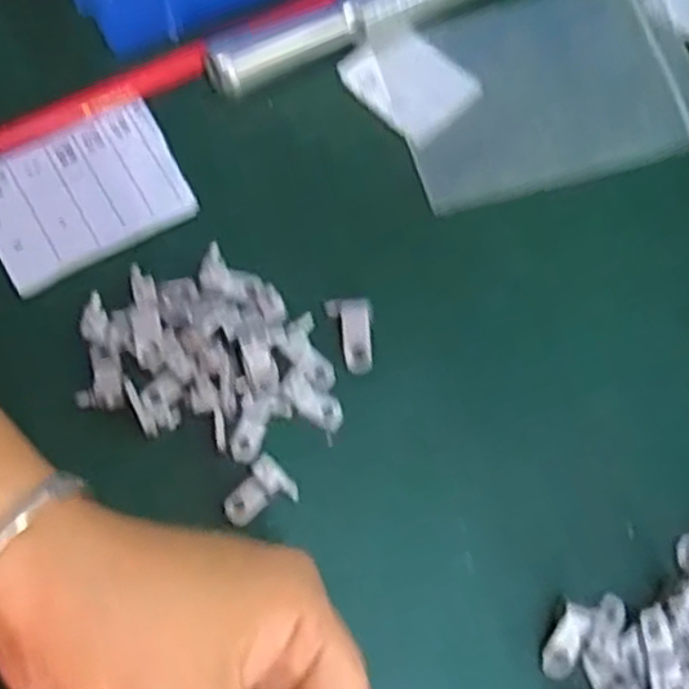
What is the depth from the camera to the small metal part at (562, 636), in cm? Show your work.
Edges: (580, 605), (550, 679)
True size across the view ≈ 2.8 cm
Apparent size = √((580 − 550)² + (679 − 605)²) = 80 px
Focal length ≈ 870 px
Depth = focal length × true size ÷ apparent size = 870 × 2.8 ÷ 80 = 30.4 cm
